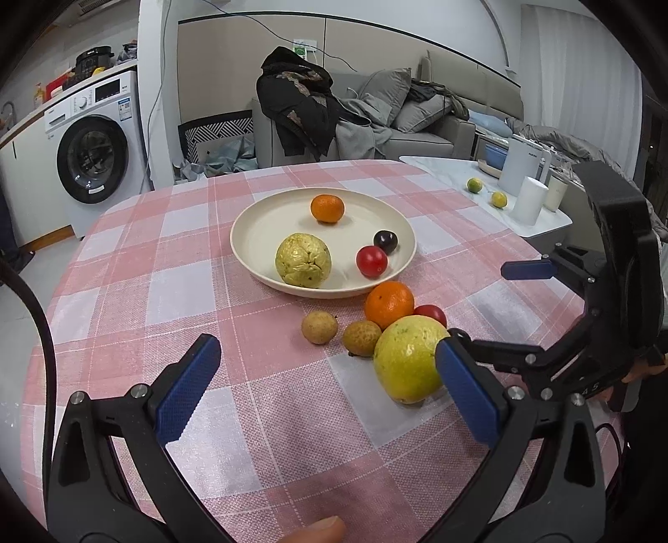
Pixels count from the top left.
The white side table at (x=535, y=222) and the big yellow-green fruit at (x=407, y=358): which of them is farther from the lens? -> the white side table
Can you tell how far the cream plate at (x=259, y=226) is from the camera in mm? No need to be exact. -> 295 millimeters
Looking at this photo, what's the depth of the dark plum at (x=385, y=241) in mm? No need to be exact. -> 260 millimeters
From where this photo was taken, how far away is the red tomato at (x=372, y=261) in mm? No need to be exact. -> 227 millimeters
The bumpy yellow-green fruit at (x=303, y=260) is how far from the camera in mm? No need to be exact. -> 196 millimeters
